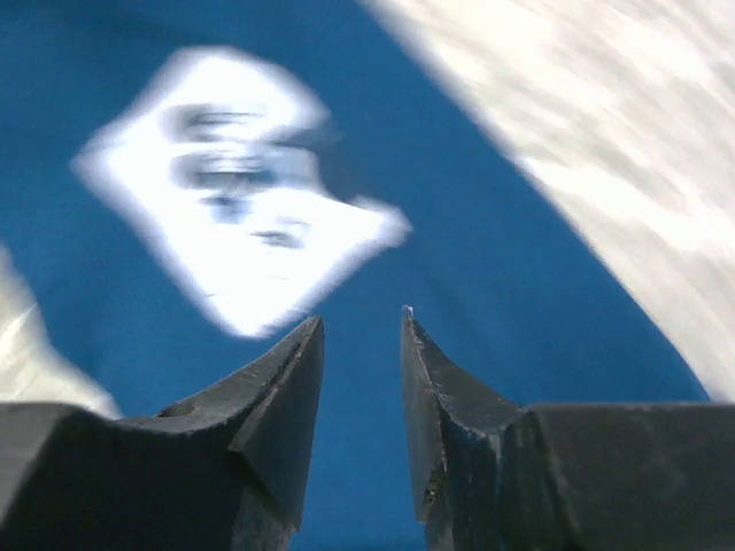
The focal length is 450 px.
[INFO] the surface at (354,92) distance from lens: 0.29 m
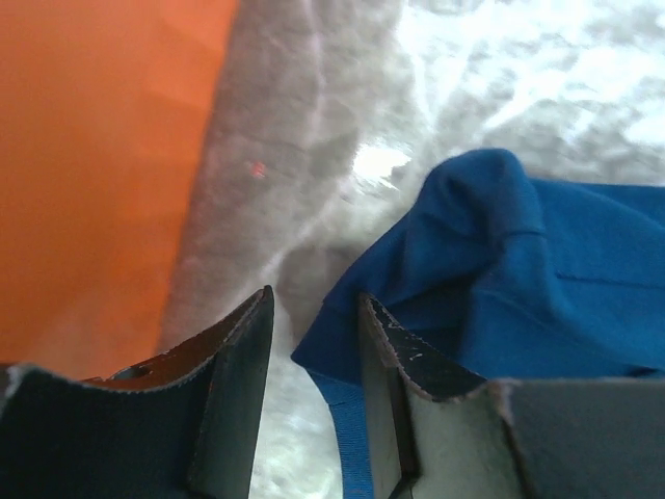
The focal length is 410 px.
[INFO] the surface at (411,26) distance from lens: 0.14 m
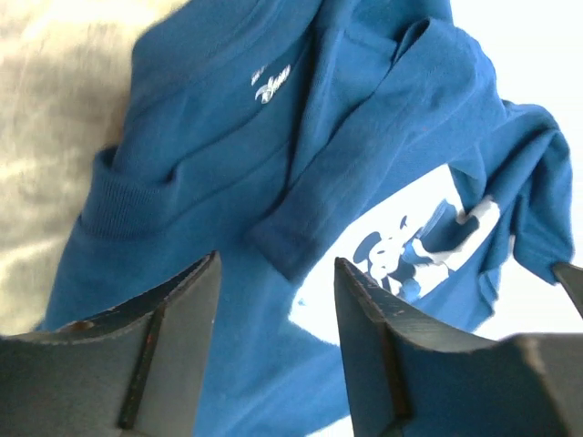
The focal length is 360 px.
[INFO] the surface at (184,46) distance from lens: 0.12 m
